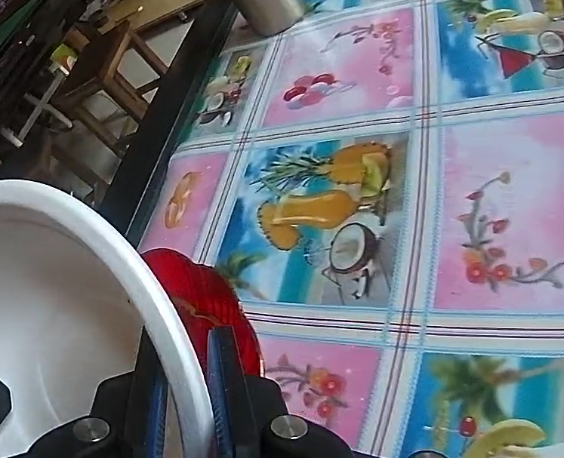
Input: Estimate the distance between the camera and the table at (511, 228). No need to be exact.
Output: around 9 inches
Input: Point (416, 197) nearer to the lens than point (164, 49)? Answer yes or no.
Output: yes
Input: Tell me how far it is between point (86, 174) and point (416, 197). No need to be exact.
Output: around 58 inches
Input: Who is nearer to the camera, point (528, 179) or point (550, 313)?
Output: point (550, 313)
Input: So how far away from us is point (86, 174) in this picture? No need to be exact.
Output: around 60 inches
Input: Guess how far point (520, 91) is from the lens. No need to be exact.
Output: around 10 inches
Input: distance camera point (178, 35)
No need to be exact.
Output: around 89 inches
